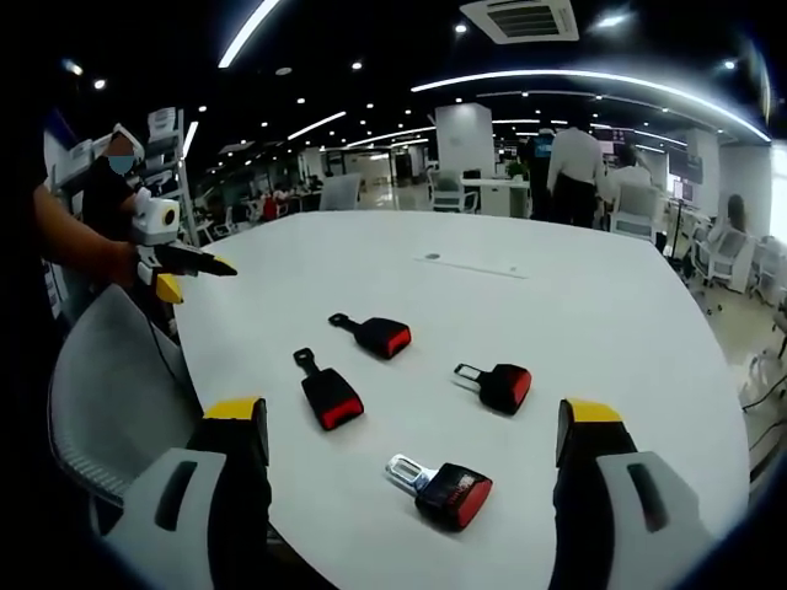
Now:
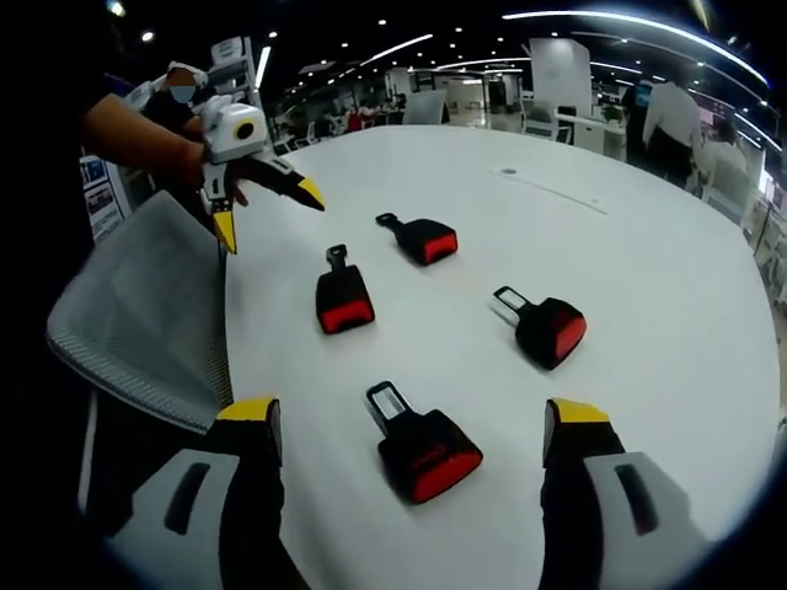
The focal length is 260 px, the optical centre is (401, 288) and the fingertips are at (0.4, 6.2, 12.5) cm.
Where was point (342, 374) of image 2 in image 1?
[355, 461]
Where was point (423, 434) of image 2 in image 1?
[445, 480]
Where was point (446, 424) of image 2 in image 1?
[459, 469]
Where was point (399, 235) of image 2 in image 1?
[357, 334]
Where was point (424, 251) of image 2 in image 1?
[387, 347]
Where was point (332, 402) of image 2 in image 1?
[357, 484]
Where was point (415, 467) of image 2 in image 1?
[452, 503]
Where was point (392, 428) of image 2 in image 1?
[418, 487]
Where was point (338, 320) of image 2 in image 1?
[335, 417]
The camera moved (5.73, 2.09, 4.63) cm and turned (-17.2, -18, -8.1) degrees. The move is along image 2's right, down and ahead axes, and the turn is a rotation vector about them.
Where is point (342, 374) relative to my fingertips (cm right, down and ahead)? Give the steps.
Same point in image 1: (355, 461)
Lens distortion: too large to triangulate
Estimated depth ~ 19.8 cm
Right of the camera ~ -4.7 cm
Down from the camera ~ 6.9 cm
From the fingertips = (right, down, depth) - fingertips = (-4.7, 6.9, 19.8) - (0.4, 6.2, 12.5) = (-5.1, 0.7, 7.3) cm
Between the fingers? no
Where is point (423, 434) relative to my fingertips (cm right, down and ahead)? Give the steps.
Same point in image 1: (445, 480)
Lens distortion: noticeable, but triangulation still works here
With the camera's turn undone = (445, 480) rotated by (17.2, 18, 8.1) degrees = (500, 398)
Shift in x = 500 - 423 = 77 px
Pixels from centre = 500 - 401 = 99 px
Depth = (focal length * move right - pixels from centre * move ahead) / shift = (260 * 5.73 - 99 * 4.63) / 77 = (1489.8 - 458.37) / 77 = 1031.43 / 77 = 13.4 cm
Right of the camera ~ 1.3 cm
Down from the camera ~ 8.5 cm
From the fingertips = (right, down, depth) - fingertips = (1.3, 8.5, 13.4) - (0.4, 6.2, 12.5) = (0.9, 2.3, 0.9) cm
Between the fingers? no
